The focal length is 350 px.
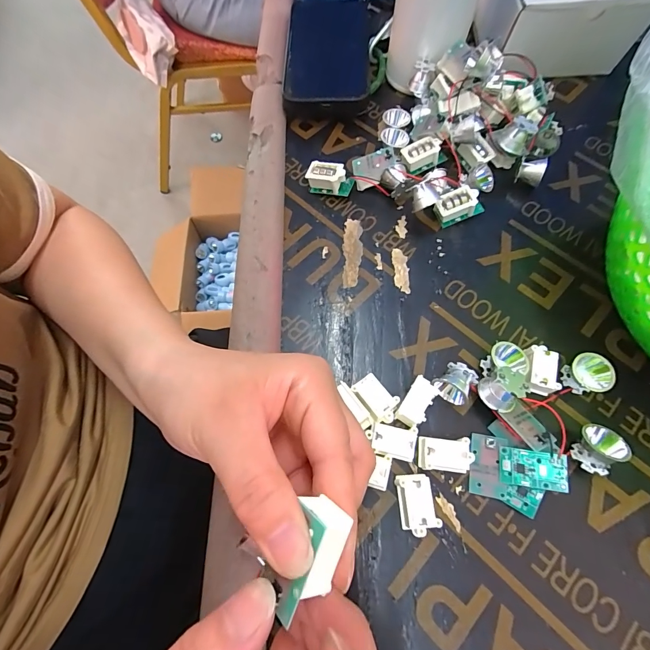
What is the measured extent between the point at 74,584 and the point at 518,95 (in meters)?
0.458

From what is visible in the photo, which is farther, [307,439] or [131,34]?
[131,34]

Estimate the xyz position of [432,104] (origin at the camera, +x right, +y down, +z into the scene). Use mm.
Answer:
(87, -178, 282)

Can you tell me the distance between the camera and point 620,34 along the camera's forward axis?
295 millimetres

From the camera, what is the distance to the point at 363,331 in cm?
23.4

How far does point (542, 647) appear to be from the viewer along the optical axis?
0.168 m

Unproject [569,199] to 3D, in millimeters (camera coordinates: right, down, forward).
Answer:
(194, -99, 276)

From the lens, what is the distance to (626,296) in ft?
0.675

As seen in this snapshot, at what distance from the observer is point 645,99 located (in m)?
0.146

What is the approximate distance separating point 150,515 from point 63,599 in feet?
0.204

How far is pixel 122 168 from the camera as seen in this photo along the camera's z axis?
1409 millimetres

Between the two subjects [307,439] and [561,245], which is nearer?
[307,439]

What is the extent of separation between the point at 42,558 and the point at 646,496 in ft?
1.165

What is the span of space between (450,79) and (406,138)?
0.178ft

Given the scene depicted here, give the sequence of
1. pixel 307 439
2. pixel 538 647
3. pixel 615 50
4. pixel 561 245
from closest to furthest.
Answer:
1. pixel 307 439
2. pixel 538 647
3. pixel 561 245
4. pixel 615 50

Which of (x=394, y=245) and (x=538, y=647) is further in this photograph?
(x=394, y=245)

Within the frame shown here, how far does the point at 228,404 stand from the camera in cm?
13.5

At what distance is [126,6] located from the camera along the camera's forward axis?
773 millimetres

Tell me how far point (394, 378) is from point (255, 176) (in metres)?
0.190

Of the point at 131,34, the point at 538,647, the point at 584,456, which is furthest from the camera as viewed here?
the point at 131,34

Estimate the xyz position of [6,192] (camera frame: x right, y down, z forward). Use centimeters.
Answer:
(-20.1, -8.4, 22.0)

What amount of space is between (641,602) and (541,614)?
5.0cm

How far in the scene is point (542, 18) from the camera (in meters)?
0.281
